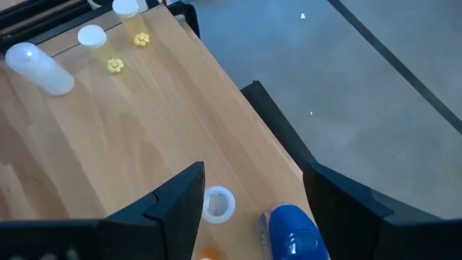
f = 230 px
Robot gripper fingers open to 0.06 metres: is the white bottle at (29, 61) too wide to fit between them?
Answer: Nope
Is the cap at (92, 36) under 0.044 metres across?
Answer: Yep
